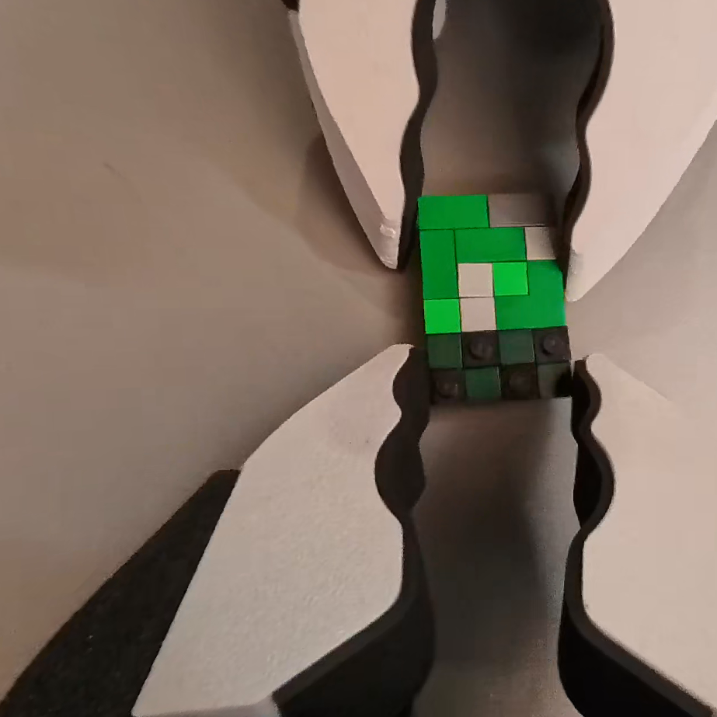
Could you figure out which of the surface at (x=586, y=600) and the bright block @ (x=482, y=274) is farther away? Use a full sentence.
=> Between the surface at (x=586, y=600) and the bright block @ (x=482, y=274), the more distant from the lens is the bright block @ (x=482, y=274).
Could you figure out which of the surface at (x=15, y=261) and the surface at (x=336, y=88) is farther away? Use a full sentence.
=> Between the surface at (x=15, y=261) and the surface at (x=336, y=88), the more distant from the lens is the surface at (x=15, y=261).
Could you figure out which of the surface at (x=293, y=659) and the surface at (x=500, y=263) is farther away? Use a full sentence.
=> Between the surface at (x=293, y=659) and the surface at (x=500, y=263), the more distant from the lens is the surface at (x=500, y=263).
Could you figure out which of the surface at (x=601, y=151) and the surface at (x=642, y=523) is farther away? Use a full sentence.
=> Between the surface at (x=601, y=151) and the surface at (x=642, y=523), the more distant from the lens is the surface at (x=601, y=151).
